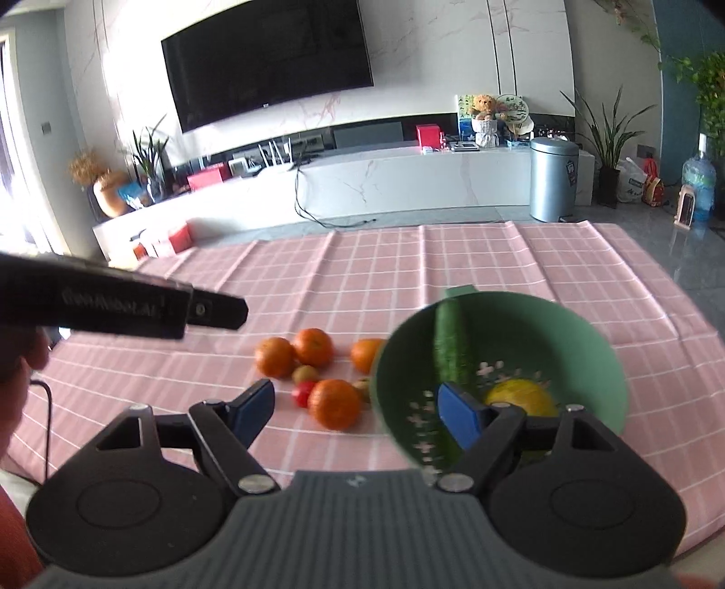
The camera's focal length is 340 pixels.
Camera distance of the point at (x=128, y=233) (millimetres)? The point at (x=128, y=233) sits about 2031 millimetres away.
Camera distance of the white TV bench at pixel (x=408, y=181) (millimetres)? The white TV bench at pixel (x=408, y=181) sits about 1655 millimetres away.
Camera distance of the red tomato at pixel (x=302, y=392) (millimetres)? The red tomato at pixel (x=302, y=392) sits about 319 millimetres away.
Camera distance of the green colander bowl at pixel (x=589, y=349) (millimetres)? The green colander bowl at pixel (x=589, y=349) sits about 238 millimetres away.
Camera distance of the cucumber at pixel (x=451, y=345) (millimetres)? The cucumber at pixel (x=451, y=345) sits about 264 millimetres away.
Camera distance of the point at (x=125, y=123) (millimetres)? The point at (x=125, y=123) sits about 1756 millimetres away.
